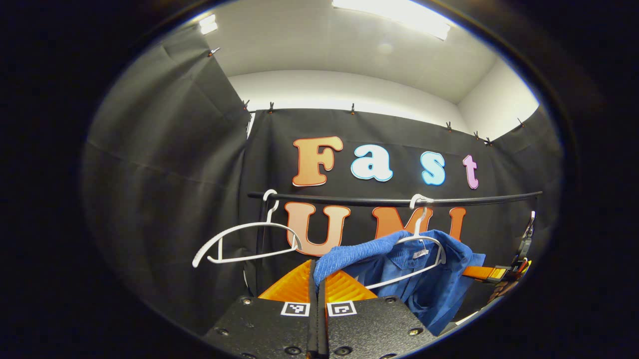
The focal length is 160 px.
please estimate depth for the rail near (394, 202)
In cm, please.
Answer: It's about 28.2 cm away.
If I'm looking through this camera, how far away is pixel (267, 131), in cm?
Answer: Depth: 92.2 cm.
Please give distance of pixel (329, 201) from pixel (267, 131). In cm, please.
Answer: Approximately 79.7 cm.
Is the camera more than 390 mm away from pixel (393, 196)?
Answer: yes
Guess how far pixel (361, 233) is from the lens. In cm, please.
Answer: About 72.7 cm from the camera.
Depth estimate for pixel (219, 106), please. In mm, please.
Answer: 592 mm from the camera.
